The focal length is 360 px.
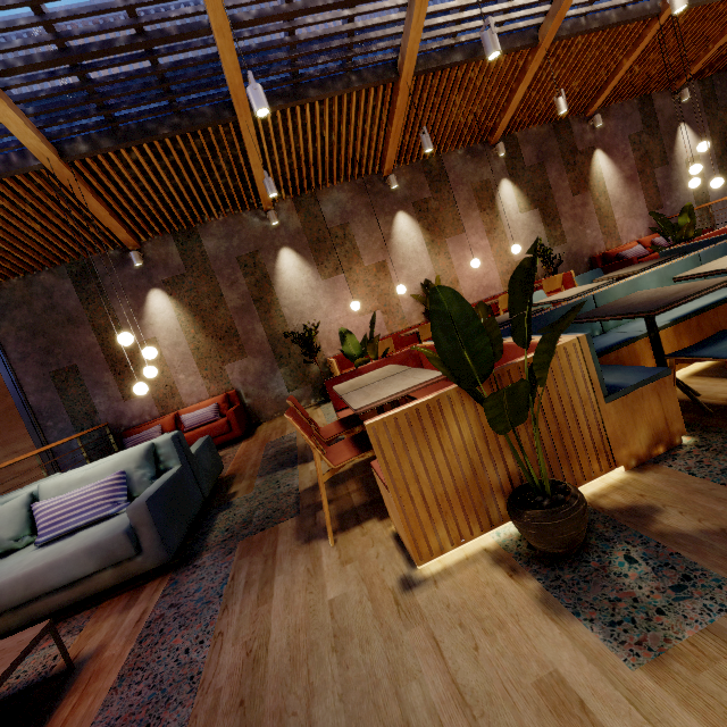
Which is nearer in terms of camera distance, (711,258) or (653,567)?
(653,567)

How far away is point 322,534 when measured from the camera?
8.12 feet

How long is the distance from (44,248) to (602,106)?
41.3ft

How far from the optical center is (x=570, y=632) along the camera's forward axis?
4.15 ft

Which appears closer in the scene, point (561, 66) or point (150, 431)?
point (150, 431)

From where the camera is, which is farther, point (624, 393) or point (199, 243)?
point (199, 243)

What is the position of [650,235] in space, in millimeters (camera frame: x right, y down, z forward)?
(7046, -3139, 8930)

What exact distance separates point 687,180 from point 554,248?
4.36m

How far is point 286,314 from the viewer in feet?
25.2

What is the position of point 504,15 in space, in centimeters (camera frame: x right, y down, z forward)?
(227, -560, 584)

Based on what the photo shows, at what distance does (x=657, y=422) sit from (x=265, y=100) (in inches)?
166

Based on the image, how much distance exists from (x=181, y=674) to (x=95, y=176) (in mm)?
6813

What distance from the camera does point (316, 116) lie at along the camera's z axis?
6.03 meters

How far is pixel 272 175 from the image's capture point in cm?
682

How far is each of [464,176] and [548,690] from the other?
29.8 ft

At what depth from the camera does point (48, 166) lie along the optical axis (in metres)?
4.98

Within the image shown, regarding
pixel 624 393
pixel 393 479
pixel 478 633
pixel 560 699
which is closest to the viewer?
pixel 560 699

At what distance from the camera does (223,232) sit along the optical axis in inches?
290

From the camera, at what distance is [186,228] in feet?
23.7

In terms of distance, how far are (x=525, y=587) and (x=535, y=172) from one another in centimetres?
963

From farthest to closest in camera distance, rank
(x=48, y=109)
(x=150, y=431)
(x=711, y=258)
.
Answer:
(x=150, y=431) > (x=48, y=109) > (x=711, y=258)

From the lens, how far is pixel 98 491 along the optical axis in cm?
296

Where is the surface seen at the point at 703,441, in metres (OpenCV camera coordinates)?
(1.88, 0.43, 2.01)
